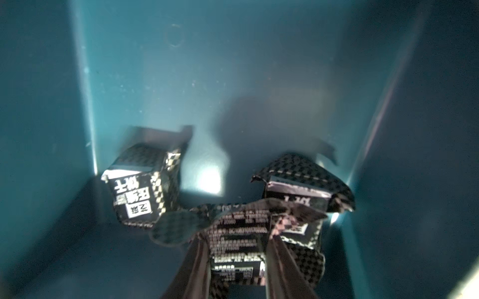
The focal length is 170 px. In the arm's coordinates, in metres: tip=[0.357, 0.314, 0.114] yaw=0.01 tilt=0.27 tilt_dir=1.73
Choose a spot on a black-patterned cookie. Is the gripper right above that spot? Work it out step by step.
Black-patterned cookie: at (238, 232)
Going straight down, the gripper lands at: (237, 242)
Gap right in the image ≈ 0.001 m
Gap up in the image ≈ 0.015 m
Image right, in the arm's axes = (cos(yaw), sin(yaw)) = (cos(0.01), sin(0.01)) = (1.000, 0.010)
Image up, in the arm's axes = (-sin(yaw), cos(yaw)) = (-0.010, 1.000)
Move = gap right × image right + gap up × image up = 0.001 × (1.000, 0.010) + 0.015 × (-0.010, 1.000) = (0.001, 0.015) m
New position = tip + move = (0.357, 0.314) + (0.001, 0.015) = (0.358, 0.329) m
Distance to move = √(0.001² + 0.015²) = 0.015 m
Lined up (within 0.02 m)? 0.015 < 0.02, so yes
